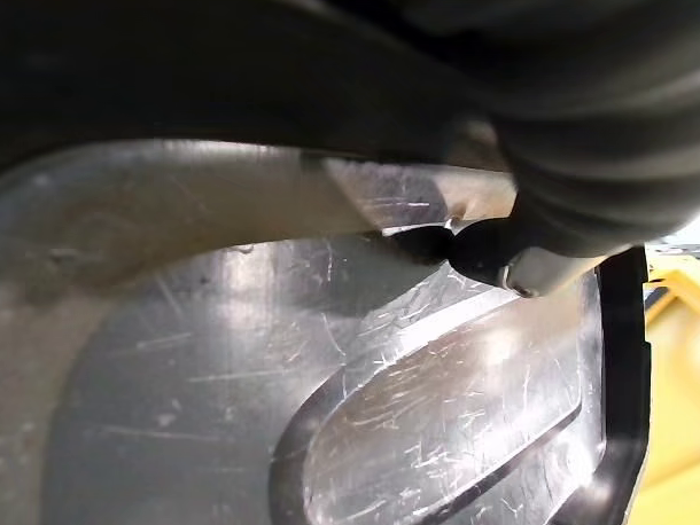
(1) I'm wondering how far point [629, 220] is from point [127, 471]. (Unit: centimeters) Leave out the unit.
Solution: 13.1
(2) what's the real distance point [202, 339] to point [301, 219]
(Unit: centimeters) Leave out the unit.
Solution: 4.7
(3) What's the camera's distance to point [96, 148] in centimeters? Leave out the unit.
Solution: 7.3
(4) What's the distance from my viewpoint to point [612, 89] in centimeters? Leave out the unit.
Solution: 4.5
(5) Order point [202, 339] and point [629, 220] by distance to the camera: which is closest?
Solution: point [629, 220]
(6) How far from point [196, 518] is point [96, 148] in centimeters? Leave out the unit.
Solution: 11.2
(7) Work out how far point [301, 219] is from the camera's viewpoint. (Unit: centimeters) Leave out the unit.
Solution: 11.3
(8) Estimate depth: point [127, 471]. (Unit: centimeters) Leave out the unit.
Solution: 9.2
